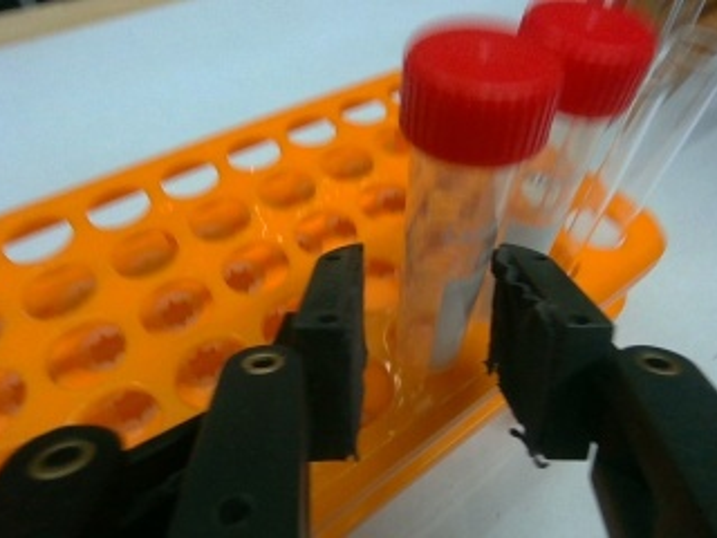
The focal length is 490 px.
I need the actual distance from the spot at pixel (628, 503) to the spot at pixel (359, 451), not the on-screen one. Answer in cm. 5.5 cm
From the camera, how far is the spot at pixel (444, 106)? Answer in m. 0.058 m
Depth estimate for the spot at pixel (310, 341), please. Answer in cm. 7.3 cm
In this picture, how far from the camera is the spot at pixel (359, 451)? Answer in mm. 104 mm
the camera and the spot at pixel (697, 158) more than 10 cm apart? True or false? true
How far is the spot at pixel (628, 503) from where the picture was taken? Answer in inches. 2.5 in
